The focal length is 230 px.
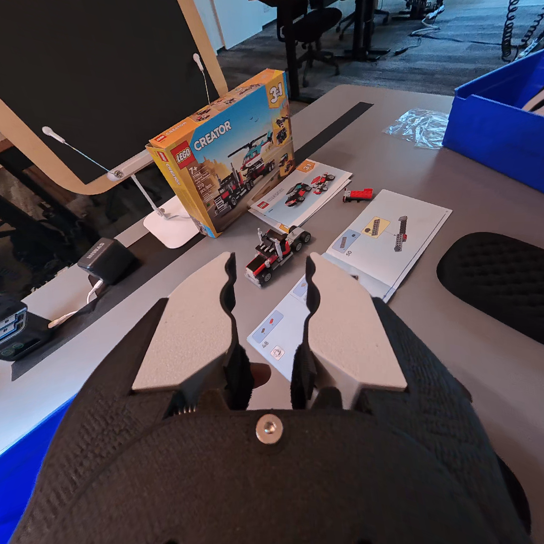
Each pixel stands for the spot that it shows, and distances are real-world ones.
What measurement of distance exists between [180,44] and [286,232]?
352mm

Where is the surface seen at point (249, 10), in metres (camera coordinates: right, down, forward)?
(-0.387, -4.487, 3.918)

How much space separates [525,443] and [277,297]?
0.31 m

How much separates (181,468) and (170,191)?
6.985 ft

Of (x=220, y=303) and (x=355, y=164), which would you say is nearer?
(x=220, y=303)

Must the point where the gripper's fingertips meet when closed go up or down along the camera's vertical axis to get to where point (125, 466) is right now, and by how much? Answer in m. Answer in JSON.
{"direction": "down", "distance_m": 0.047}

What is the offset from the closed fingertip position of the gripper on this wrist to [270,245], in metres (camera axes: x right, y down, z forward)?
(-0.002, -0.032, 0.220)

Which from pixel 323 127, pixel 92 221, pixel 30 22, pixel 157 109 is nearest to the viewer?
pixel 30 22

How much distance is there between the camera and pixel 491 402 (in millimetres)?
248

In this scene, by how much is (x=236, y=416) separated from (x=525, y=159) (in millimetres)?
576

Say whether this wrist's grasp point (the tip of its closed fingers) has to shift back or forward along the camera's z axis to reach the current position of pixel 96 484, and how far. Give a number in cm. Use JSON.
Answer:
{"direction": "back", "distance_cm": 10.2}

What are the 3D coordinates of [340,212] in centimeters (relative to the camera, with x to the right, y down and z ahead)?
(13.5, -11.8, 44.8)

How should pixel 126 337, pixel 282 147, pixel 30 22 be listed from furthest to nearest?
pixel 282 147, pixel 30 22, pixel 126 337

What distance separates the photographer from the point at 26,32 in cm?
27.6

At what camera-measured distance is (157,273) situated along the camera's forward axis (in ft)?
1.49

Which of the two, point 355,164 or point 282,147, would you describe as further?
point 355,164

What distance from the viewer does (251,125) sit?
0.40m

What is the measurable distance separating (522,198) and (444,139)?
193 millimetres

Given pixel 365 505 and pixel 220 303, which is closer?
pixel 365 505

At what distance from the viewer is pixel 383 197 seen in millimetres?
446

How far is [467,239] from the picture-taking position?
34.2 centimetres

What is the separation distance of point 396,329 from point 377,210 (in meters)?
0.41

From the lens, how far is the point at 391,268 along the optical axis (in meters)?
0.36

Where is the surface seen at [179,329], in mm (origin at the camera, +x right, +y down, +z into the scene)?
(-32, 20, 79)

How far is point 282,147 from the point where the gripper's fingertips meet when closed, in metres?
0.42

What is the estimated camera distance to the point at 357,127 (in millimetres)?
603

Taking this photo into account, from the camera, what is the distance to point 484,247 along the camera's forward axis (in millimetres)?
327
